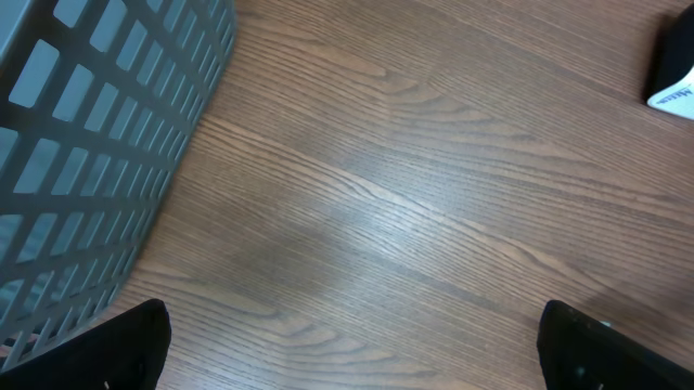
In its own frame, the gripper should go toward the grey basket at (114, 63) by 12 cm to the left and 5 cm up.
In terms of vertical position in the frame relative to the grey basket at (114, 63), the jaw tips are further down.
